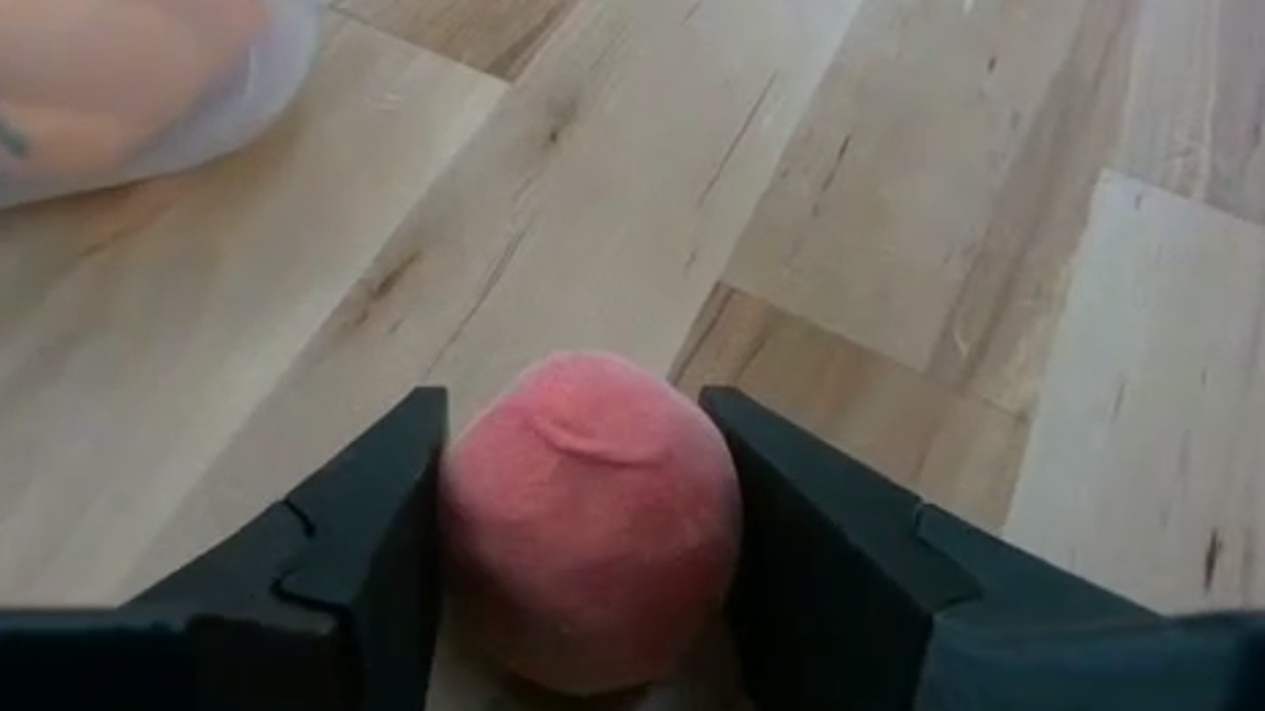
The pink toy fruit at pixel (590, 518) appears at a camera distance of 8 centimeters.
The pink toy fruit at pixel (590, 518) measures 3 centimeters across.
